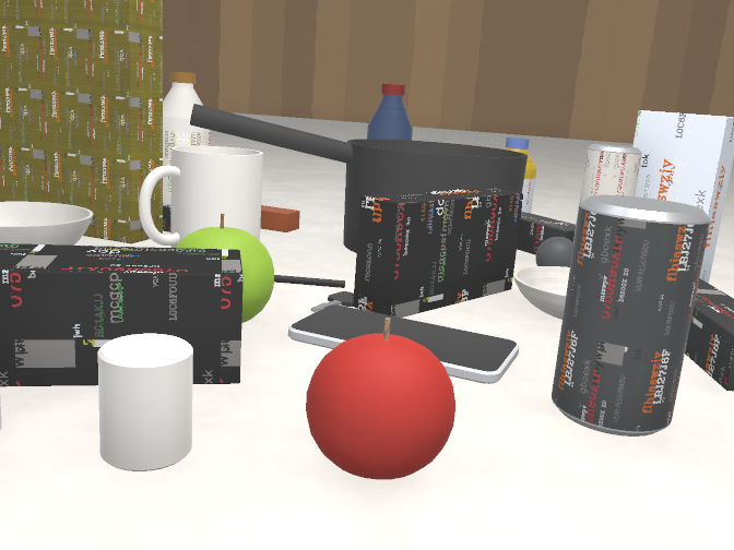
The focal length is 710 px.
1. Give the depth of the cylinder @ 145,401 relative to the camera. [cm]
30.5 centimetres
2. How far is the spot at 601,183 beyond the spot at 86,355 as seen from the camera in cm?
31.8 centimetres
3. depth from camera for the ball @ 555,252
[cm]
69.8 centimetres
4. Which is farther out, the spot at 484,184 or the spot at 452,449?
the spot at 484,184
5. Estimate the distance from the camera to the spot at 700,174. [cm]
69.2 centimetres
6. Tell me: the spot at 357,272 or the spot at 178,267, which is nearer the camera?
the spot at 178,267
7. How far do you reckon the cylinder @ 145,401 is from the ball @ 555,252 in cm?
48.8 centimetres
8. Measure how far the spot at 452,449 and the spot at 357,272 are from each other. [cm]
23.5 centimetres
